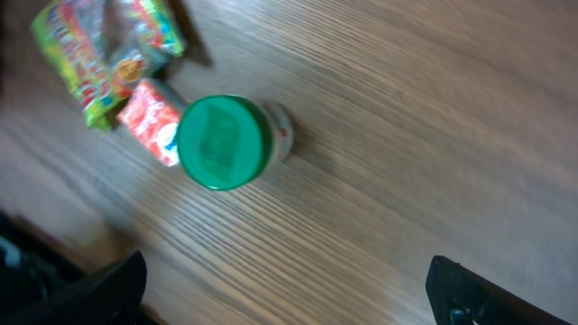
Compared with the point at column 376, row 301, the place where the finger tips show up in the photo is higher.
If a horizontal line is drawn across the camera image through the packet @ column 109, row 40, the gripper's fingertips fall below it.
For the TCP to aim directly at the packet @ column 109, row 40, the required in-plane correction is 17 cm to the left and 6 cm up.
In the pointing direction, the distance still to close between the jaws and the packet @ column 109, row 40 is 22 cm.
